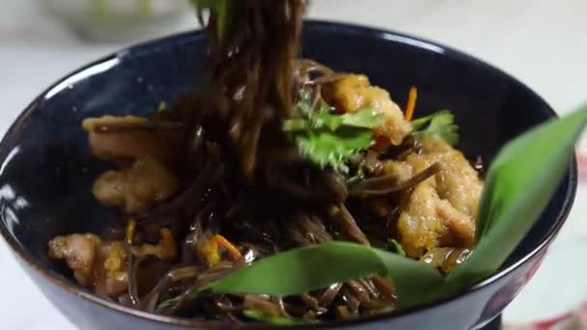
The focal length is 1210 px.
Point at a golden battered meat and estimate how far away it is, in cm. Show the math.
Location: (105, 259)
Edges: (49, 257), (175, 257)
Size in the image = 175 - 49 = 126 px
Physical size: about 4.4 cm
Depth = focal length * physical size / size in the image = 1210 * 4.4 / 126 = 42.3 cm
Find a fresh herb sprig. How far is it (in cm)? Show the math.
Location: (332, 134)
Edges: (284, 129), (372, 133)
Size in the image = sqrt((372 - 284)^2 + (133 - 129)^2) = 88 px
Physical size: about 3.0 cm
Depth = focal length * physical size / size in the image = 1210 * 3.0 / 88 = 41.2 cm
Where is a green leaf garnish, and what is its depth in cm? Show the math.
Location: (421, 278)
Edges: (195, 295), (586, 122)
Size in the image = sqrt((586 - 195)^2 + (295 - 122)^2) = 428 px
Physical size: about 12.3 cm
Depth = focal length * physical size / size in the image = 1210 * 12.3 / 428 = 34.8 cm
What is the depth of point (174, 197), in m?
0.431
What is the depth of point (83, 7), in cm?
63.4
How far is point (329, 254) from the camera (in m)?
0.351
